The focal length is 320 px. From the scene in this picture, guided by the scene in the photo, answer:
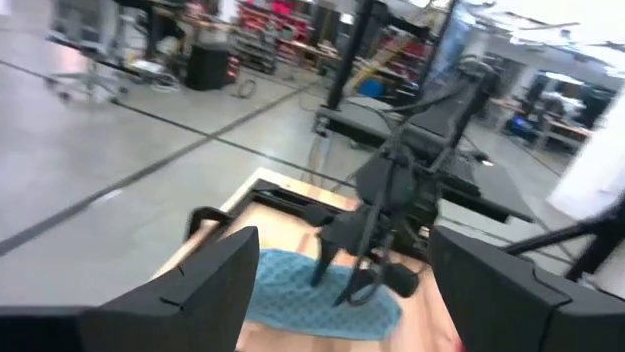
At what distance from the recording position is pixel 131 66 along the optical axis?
13.175ft

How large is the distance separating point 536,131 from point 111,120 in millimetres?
5471

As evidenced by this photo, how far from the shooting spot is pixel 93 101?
3.299 metres

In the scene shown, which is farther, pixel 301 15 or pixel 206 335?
pixel 301 15

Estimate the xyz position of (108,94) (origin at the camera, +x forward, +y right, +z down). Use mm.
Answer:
(3541, -2216, -885)

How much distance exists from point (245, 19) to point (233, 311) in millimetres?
5960

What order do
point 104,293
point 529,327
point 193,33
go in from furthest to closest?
point 193,33
point 104,293
point 529,327

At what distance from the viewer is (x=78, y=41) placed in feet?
10.120

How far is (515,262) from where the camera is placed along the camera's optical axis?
0.076m

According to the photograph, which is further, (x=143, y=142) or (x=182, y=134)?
(x=182, y=134)

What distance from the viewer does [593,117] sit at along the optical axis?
14.384 feet

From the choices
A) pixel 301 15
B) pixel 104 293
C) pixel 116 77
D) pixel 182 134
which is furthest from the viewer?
pixel 301 15

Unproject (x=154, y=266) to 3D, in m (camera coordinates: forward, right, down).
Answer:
(1.630, -0.796, 0.457)

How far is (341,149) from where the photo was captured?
12.503ft

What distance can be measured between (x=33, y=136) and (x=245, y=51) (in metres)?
3.756

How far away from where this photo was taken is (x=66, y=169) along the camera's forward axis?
2.175m

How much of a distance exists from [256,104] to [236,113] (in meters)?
0.653

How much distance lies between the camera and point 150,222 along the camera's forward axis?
191.7cm

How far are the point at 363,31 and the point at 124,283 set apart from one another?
4.884 feet

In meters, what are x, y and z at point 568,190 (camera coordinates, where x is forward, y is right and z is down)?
(3.717, 3.002, 0.171)

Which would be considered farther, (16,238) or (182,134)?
(182,134)

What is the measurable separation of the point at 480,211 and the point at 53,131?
10.021ft

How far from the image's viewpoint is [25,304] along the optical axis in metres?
1.296
